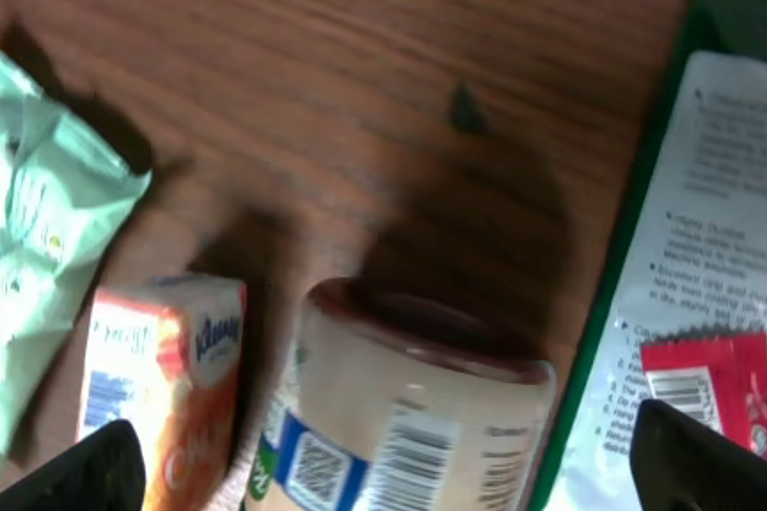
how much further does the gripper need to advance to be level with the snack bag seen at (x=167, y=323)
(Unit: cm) 4.4
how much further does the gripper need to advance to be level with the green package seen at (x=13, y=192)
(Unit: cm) 8.8
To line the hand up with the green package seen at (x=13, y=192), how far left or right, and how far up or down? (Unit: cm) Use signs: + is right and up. (-10.7, +1.6)
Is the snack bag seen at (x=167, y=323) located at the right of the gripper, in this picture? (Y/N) N.
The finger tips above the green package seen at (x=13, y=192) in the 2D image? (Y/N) N.
